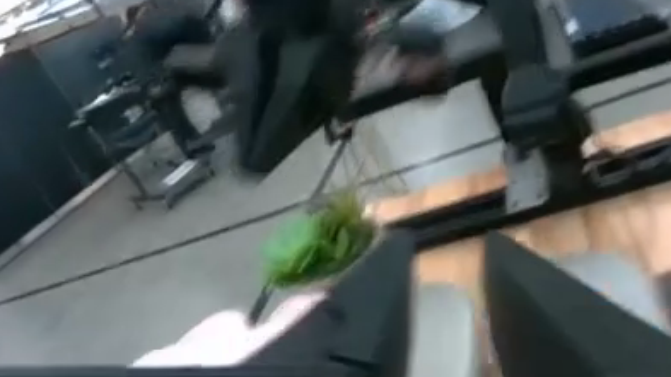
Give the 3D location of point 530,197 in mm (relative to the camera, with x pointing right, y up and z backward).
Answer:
(253, -11, -696)

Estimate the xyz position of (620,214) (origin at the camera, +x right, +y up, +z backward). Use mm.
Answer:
(334, -31, -616)

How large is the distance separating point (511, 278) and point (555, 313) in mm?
14

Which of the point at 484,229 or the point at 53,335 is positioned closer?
the point at 484,229

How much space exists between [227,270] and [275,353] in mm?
2978

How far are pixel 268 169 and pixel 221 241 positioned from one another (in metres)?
3.143

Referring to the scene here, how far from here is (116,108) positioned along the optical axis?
4.369 metres

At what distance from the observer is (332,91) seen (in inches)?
11.86

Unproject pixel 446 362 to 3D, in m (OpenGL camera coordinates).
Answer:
(0.062, -0.096, -0.305)

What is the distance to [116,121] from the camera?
14.447ft

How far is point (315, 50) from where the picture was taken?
11.64 inches

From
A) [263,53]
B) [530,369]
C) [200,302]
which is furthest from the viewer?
[200,302]

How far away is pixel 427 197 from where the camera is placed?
86.6cm

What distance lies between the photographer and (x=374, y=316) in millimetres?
71

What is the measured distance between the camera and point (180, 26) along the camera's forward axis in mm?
318

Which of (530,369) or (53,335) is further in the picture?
(53,335)

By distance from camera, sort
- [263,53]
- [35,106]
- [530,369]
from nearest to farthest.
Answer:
1. [530,369]
2. [263,53]
3. [35,106]

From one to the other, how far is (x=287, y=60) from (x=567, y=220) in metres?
0.480

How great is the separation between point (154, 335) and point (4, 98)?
2916 mm

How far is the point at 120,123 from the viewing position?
441.5 cm

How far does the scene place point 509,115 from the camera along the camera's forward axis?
62.3 centimetres

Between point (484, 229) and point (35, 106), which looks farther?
point (35, 106)

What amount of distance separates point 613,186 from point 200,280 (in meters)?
2.633
